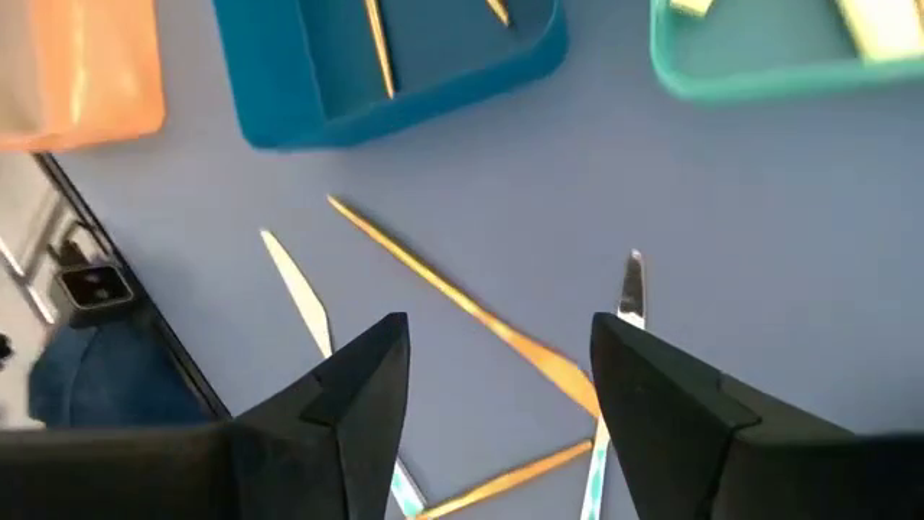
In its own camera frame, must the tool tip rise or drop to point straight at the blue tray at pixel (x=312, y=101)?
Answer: Up.
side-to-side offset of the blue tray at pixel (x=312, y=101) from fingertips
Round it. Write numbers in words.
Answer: Eleven centimetres left.
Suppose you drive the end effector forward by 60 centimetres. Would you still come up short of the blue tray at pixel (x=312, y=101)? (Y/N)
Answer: N.
